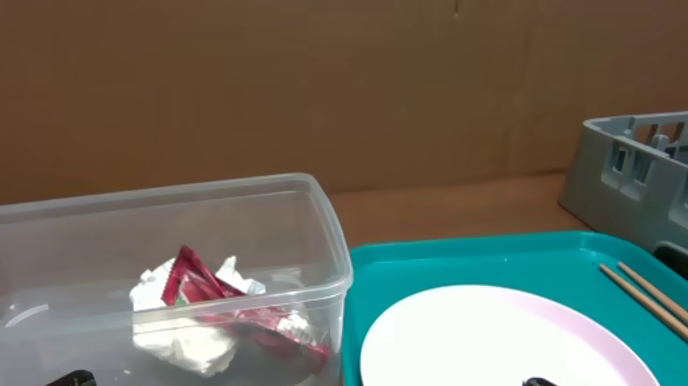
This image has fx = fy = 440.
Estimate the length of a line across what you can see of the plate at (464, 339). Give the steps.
Physical span ≈ 18.3 cm
Edges: (362, 383), (657, 383)
Apparent span = 657 - 362 = 295 px
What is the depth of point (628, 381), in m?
0.281
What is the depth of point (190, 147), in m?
0.584
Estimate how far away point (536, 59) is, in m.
0.556
